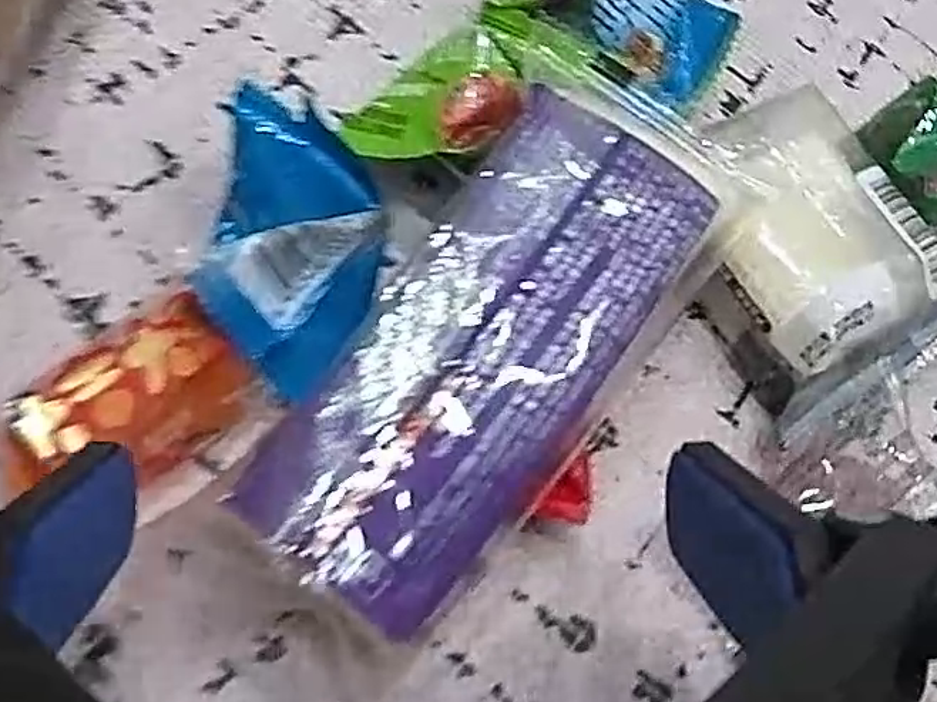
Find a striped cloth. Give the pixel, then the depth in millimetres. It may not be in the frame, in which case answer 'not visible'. not visible
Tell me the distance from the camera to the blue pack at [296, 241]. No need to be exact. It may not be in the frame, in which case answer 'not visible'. around 187 mm
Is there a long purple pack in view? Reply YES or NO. YES
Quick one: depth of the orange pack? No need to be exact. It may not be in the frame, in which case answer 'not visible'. around 168 mm
